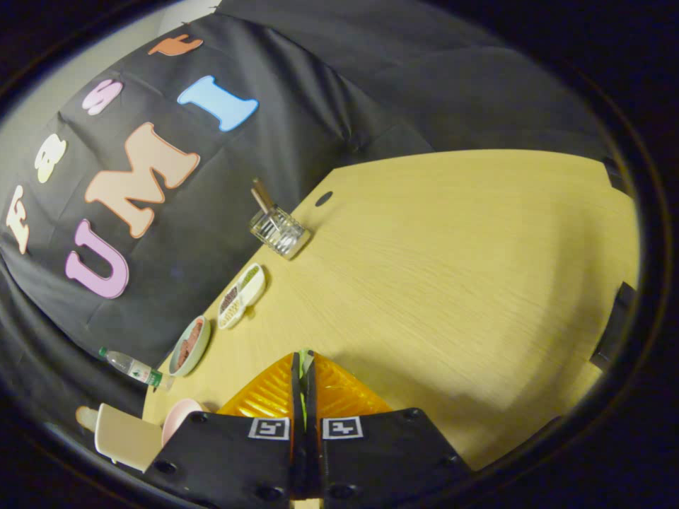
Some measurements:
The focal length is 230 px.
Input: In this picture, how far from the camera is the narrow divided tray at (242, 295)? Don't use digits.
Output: Four hundred forty-nine millimetres.
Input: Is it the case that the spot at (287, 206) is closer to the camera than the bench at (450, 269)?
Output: No.
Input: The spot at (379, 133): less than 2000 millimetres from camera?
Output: Yes.
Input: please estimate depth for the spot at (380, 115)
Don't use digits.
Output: Seven hundred forty-three millimetres.
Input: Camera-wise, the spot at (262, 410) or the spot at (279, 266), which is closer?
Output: The spot at (262, 410).
